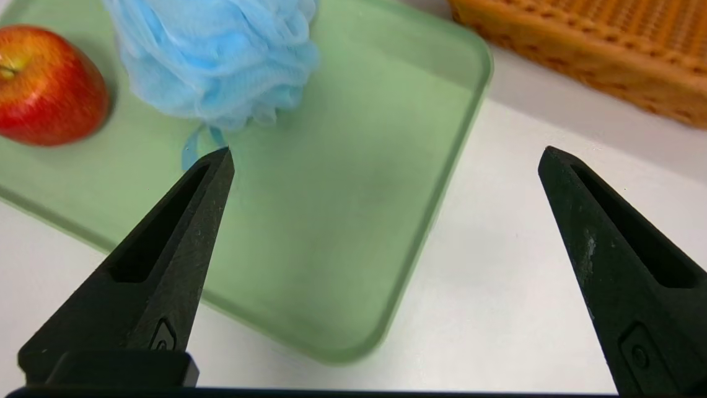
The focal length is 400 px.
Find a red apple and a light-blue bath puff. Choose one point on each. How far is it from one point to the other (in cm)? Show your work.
Red apple: at (31, 85), depth: about 24.5 cm
Light-blue bath puff: at (213, 38), depth: about 23.2 cm
Difference across the image: about 12.0 cm
Depth difference = 24.5 - 23.2 = 1.3 cm
Straight-line distance = sqrt(difference across the image^2 + depth difference^2) = sqrt(12.0^2 + 1.3^2) = 12.1 cm
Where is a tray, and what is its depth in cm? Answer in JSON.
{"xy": [334, 212], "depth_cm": 29.2}
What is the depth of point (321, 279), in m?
0.280
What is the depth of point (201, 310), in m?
0.278
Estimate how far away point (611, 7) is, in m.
0.318
